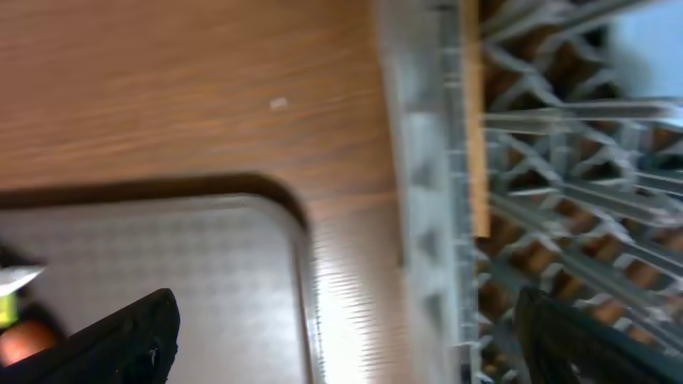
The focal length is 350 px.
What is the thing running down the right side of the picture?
A metal wire rack
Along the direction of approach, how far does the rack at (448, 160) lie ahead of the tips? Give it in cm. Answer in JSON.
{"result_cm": 7.4}
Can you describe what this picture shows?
A blurry view looking down at a brown wood-look surface with a grey tray-like object at the lower left, a metal wire rack on the right, and dark gripper tips at the bottom edge.
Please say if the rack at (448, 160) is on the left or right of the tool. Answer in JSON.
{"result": "right"}
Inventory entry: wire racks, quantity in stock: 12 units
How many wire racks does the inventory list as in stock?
The inventory lists 12 units in stock.
